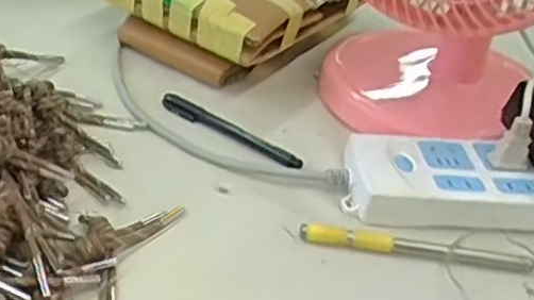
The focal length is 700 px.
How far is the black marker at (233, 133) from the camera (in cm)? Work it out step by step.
Edges: (161, 97), (302, 167)
Actual span across the line of sight ≈ 12.8 cm
Span in pixels = √((302 − 161)² + (167 − 97)²) = 157 px
Distance = focal length × actual span ÷ span in pixels = 700 × 12.8 ÷ 157 = 57.1 cm
